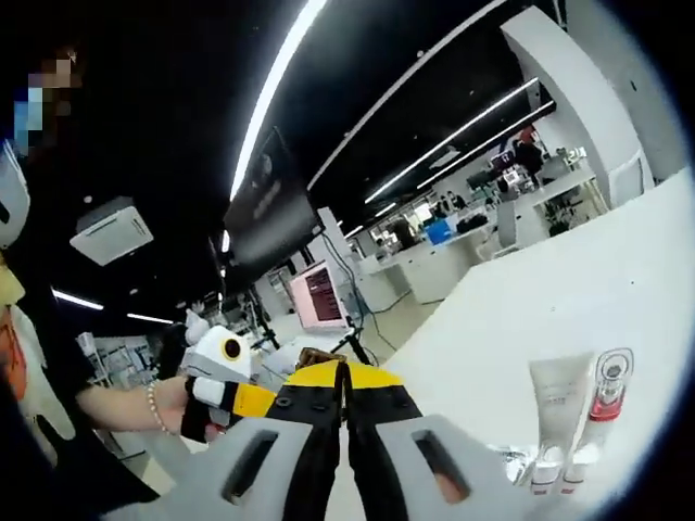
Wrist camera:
the spot at pixel (403, 312) depth (from camera) - 328 centimeters
camera depth of the spot at pixel (331, 67) - 168 centimeters
the spot at pixel (369, 241)–the spot at pixel (294, 121) distance - 309 centimeters
estimated depth of the spot at pixel (494, 268) - 88 centimeters
